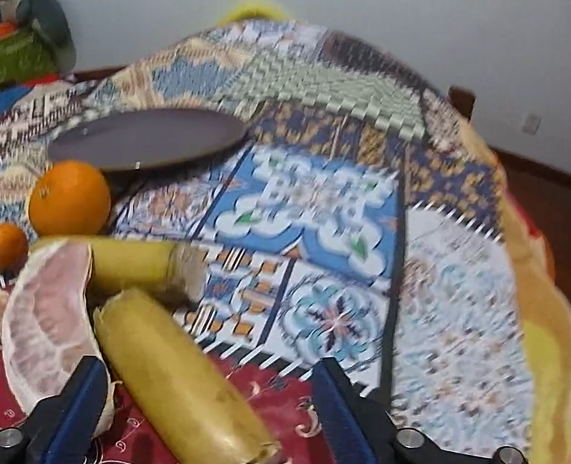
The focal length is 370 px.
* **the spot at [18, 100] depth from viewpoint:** 84.5 cm.
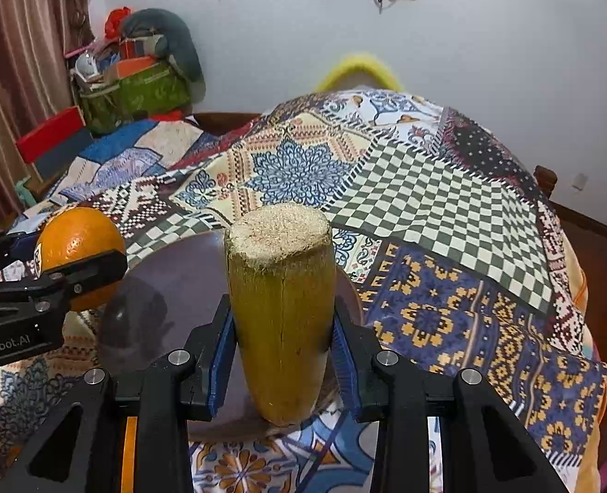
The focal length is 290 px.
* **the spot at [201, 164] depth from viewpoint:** 33.3 cm.
